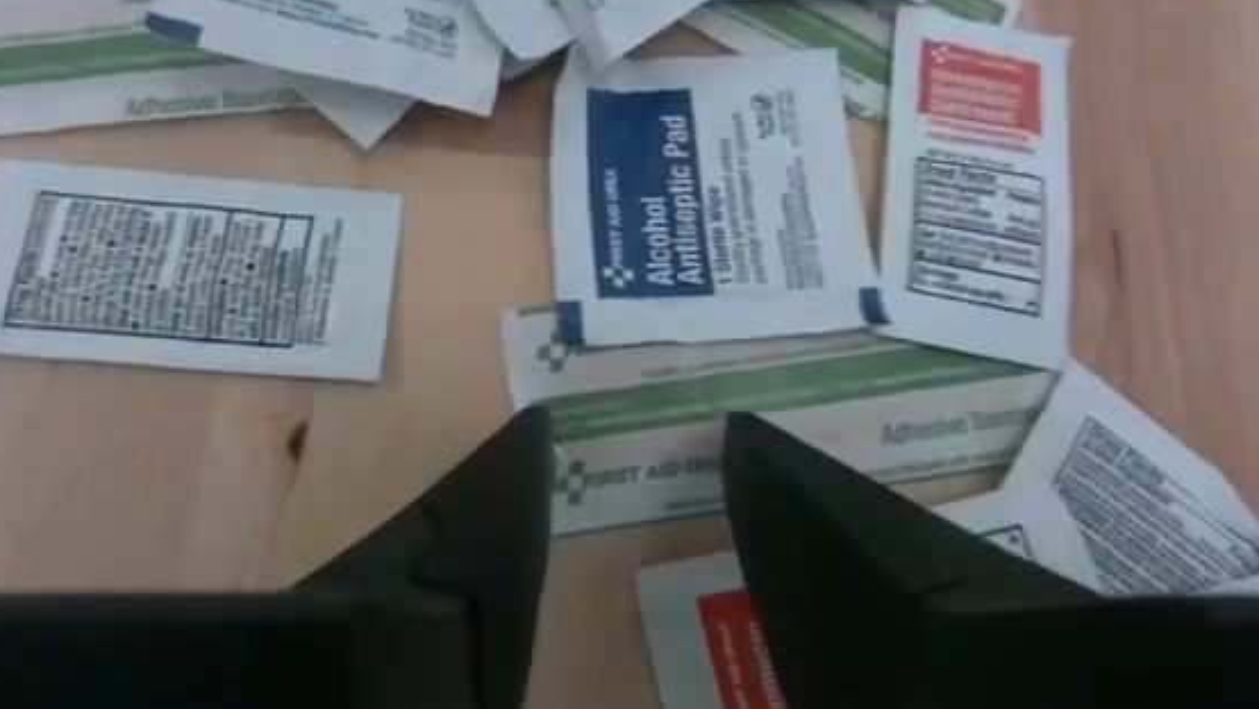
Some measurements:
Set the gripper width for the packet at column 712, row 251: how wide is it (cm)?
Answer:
4.5
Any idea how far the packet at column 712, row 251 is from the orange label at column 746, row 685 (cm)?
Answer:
5.8
